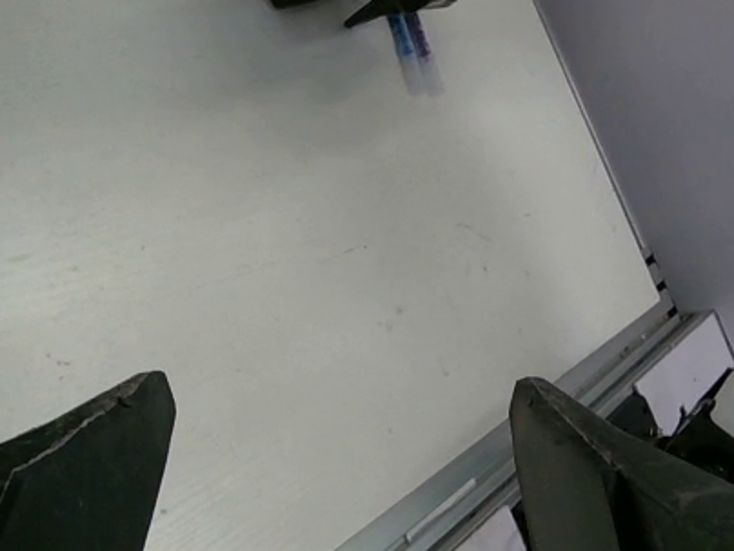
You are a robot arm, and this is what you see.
camera-to-surface at x=202, y=517 distance (m) = 0.357
camera-to-surface at x=86, y=362 distance (m) = 0.344
camera-to-surface at x=322, y=250 distance (m) = 0.455
